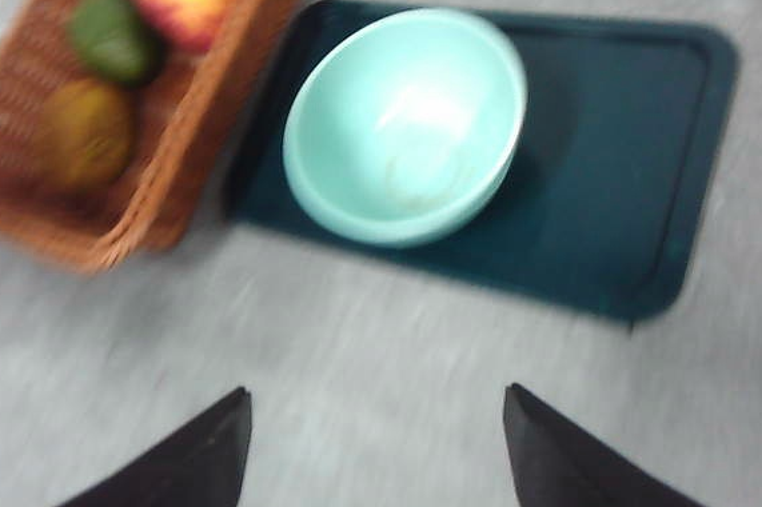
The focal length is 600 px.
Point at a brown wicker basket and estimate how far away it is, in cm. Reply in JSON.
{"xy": [191, 106], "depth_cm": 33.9}
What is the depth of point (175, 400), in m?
0.353
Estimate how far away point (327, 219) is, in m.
0.298
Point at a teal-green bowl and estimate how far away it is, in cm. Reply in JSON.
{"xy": [405, 122], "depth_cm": 35.1}
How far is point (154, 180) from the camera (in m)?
0.331
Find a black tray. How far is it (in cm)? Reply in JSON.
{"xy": [587, 228], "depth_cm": 30.3}
